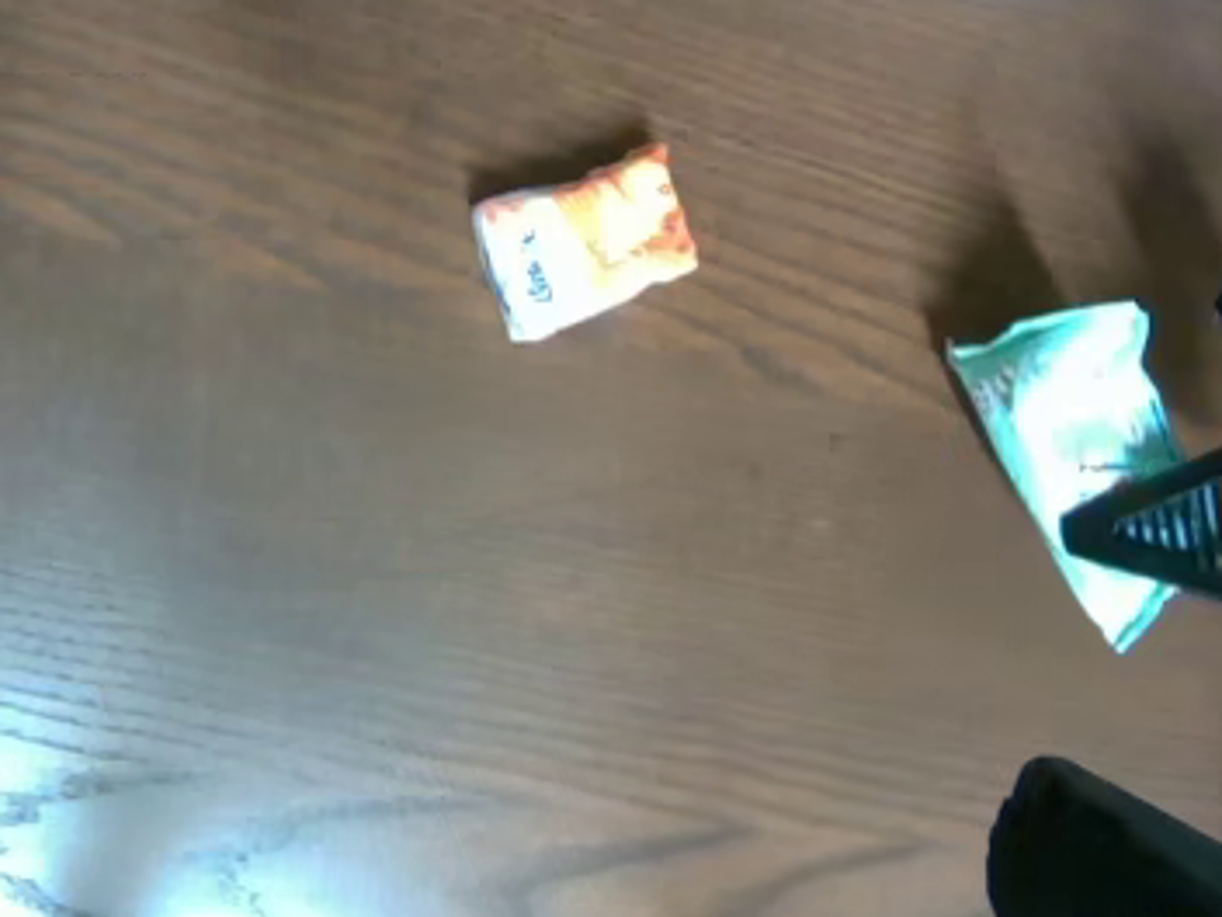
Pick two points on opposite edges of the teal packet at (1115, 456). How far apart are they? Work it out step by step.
Real span ~ 6.1 cm
Opposite edges: (1026, 503), (1167, 430)
Span in the image = sqrt((1167 - 1026)**2 + (503 - 430)**2) = 159 px
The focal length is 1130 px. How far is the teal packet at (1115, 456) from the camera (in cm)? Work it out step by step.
Distance = focal length * real span / span in the image = 1130 * 6.1 / 159 = 43.4 cm
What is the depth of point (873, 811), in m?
0.468
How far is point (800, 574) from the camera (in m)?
0.459
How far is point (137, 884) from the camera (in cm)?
40.5
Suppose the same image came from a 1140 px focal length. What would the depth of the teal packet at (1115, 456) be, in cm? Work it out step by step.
Distance = focal length * real span / span in the image = 1140 * 6.1 / 159 = 43.7 cm
